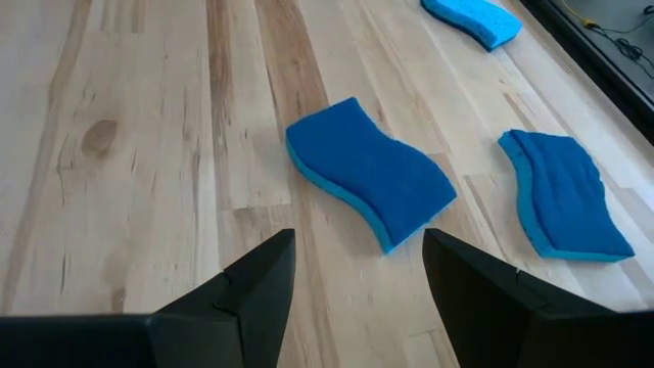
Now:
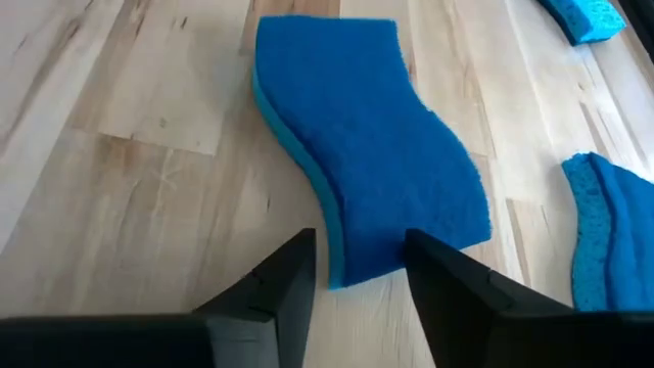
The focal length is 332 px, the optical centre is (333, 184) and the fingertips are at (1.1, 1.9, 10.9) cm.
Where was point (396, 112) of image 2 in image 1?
[382, 149]
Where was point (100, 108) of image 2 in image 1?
[227, 196]
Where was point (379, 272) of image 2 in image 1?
[405, 237]
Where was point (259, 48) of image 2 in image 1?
[296, 140]
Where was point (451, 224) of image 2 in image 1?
[432, 200]
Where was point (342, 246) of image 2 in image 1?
[385, 231]
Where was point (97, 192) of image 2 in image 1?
[244, 238]
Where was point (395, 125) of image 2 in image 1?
[384, 156]
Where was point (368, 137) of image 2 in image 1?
[371, 169]
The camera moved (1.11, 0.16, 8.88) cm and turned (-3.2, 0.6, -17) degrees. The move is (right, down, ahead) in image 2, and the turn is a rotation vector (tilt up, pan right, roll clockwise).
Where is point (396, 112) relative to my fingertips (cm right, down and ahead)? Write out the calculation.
Match in image 1: (382, 149)
Lens distortion: small
Corrected for the turn = (382, 149) rotated by (3.2, -0.6, 17) degrees = (390, 146)
Parallax in y = 146 - 112 = 34 px
Pixels from centre = 146 - 184 = -38 px
Depth = (focal length × move down - pixels from centre × move ahead) / parallax = (332 × 0.16 - (-38) × 8.88) / 34 = (53.12 - (-337.44)) / 34 = 390.56 / 34 = 11.5 cm
Right of the camera = (x - centre x) × depth / focal length = (396 - 333) × 11.5 / 332 = 2.2 cm
Down from the camera = (y - centre y) × depth / focal length = (112 - 184) × 11.5 / 332 = -2.5 cm
Offset = (right, down, depth) - fingertips = (2.2, -2.5, 11.5) - (1.1, 1.9, 10.9) = (1.1, -4.4, 0.6) cm
If I closed now, would that point be between the fingertips? no
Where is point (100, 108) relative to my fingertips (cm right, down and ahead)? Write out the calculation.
Match in image 1: (227, 196)
Lens distortion: small
Corrected for the turn = (227, 196) rotated by (3.2, -0.6, 17) degrees = (227, 146)
Parallax in x = 227 - 100 = 127 px
Pixels from centre = 227 - 333 = -106 px
Depth = (focal length × move right - pixels from centre × move ahead) / parallax = (332 × 1.11 - (-106) × 8.88) / 127 = (368.52 - (-941.28)) / 127 = 1309.8 / 127 = 10.3 cm
Right of the camera = (x - centre x) × depth / focal length = (100 - 333) × 10.3 / 332 = -7.2 cm
Down from the camera = (y - centre y) × depth / focal length = (108 - 184) × 10.3 / 332 = -2.4 cm
Offset = (right, down, depth) - fingertips = (-7.2, -2.4, 10.3) - (1.1, 1.9, 10.9) = (-8.3, -4.3, -0.6) cm
If I closed now, would that point be between the fingertips? no
